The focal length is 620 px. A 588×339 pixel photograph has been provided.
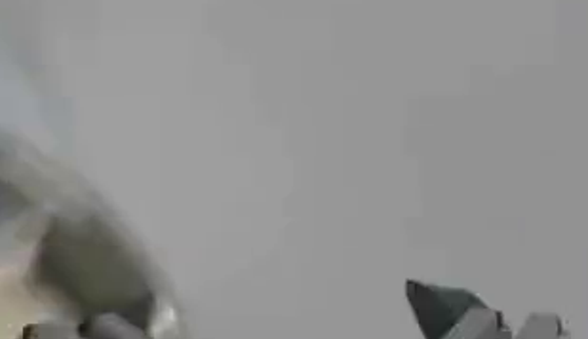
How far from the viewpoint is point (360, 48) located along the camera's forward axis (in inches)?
19.31

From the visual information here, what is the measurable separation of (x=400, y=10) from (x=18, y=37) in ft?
1.692

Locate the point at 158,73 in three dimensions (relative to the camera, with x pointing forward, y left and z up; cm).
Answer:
(61.8, 13.7, 9.7)

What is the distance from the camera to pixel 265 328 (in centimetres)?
55.4

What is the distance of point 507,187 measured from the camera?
0.423m

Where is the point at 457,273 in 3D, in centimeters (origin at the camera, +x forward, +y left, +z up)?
(44.9, -11.5, -7.3)

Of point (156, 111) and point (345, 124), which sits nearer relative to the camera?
point (345, 124)

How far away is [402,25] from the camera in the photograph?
0.469 m

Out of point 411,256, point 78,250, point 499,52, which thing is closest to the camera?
point 78,250

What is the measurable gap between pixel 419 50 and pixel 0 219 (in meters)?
0.306

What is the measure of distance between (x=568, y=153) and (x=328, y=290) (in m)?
0.215

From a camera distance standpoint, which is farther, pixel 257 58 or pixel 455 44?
pixel 257 58

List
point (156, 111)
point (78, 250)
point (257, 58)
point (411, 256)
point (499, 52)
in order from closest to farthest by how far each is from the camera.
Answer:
point (78, 250) → point (499, 52) → point (411, 256) → point (257, 58) → point (156, 111)

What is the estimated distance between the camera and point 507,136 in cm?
42.2

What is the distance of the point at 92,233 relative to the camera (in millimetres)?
325

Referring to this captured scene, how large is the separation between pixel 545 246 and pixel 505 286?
39 mm

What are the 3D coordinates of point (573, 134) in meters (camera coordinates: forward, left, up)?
(0.394, -0.173, 0.022)

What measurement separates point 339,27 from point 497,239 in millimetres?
203

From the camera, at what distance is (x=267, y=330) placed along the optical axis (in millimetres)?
553

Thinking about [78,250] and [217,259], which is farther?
[217,259]

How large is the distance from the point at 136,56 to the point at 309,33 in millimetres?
214

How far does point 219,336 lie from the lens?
583mm

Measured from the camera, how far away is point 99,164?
2.199 feet
